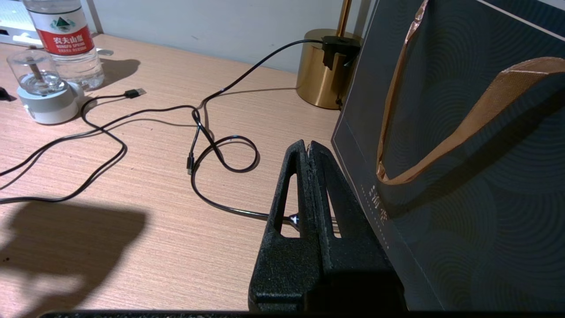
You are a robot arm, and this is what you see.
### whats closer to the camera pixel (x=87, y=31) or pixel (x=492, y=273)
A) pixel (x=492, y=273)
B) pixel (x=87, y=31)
A

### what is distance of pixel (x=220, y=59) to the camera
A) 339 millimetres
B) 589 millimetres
B

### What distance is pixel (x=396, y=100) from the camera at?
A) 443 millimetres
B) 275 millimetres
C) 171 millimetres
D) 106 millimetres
B

